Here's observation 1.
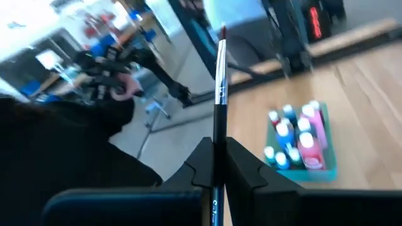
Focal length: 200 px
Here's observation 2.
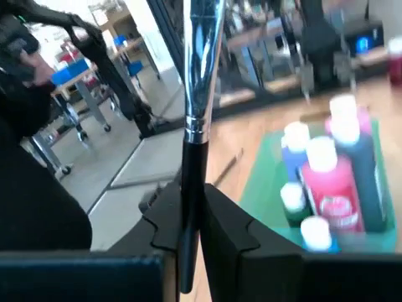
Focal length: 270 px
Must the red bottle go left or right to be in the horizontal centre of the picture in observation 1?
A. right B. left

B

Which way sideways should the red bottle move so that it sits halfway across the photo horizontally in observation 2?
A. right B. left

B

